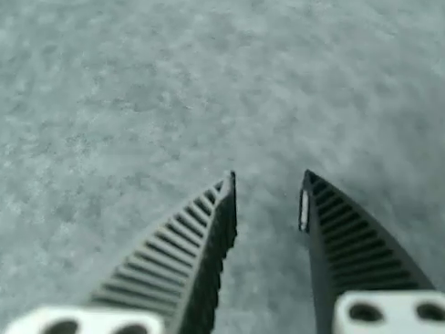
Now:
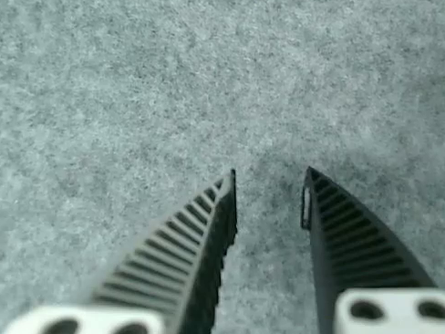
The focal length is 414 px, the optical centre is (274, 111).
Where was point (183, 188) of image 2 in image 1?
[169, 206]
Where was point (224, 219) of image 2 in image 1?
on the gripper
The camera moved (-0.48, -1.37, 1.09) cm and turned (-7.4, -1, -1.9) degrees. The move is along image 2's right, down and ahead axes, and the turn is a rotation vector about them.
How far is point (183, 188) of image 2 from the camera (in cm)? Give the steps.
In image 1: (169, 206)
Lens distortion: small
Corrected for the turn = (169, 206) rotated by (7.4, 1, 1.9) degrees = (177, 147)
Parallax in y = 147 − 188 = -41 px
Pixels from centre = 147 − 111 = 36 px
Depth = (focal length × move down − pixels from centre × move ahead) ÷ parallax = (414 × (-1.37) − 36 × 1.09) ÷ (-41) = (-567.18 − 39.24) ÷ (-41) = -606.42 ÷ (-41) = 14.8 cm
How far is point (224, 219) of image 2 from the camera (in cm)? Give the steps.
In image 1: it moves with the camera, so can't triangulate
Estimated depth ≈ 11.2 cm
